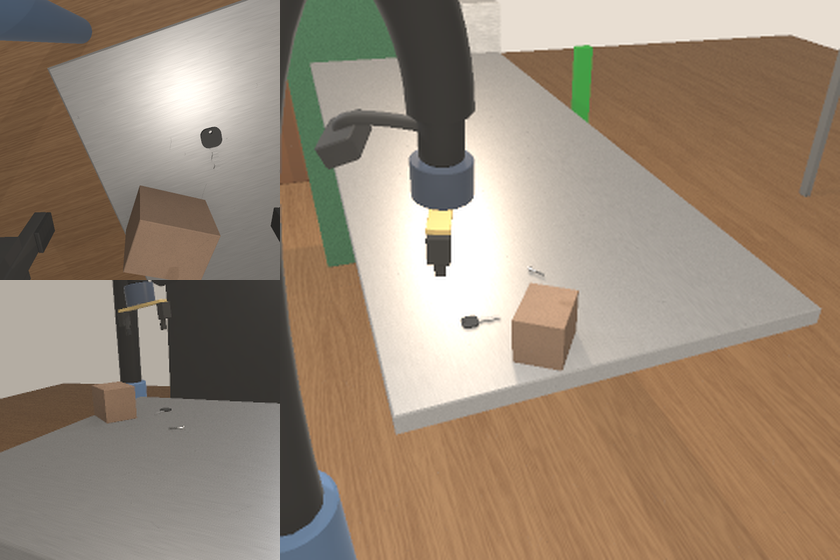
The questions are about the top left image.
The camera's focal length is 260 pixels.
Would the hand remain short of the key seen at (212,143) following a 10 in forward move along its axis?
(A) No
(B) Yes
A
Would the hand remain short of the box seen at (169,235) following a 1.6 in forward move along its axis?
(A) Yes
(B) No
A
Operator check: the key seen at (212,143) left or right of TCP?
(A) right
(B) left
A
